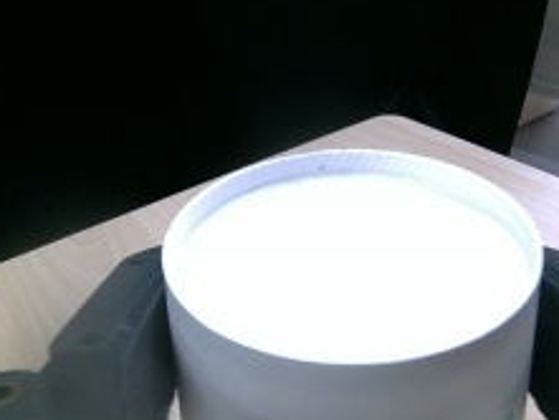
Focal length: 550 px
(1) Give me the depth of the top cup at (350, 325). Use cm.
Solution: About 6.6 cm.
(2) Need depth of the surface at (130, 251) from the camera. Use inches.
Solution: About 16.8 in.
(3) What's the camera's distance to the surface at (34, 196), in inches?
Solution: About 31.5 in.
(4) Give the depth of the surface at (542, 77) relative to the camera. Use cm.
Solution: About 158.2 cm.
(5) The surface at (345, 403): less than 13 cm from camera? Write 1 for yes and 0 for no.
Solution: 1
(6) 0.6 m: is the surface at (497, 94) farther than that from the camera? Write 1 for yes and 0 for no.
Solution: 1
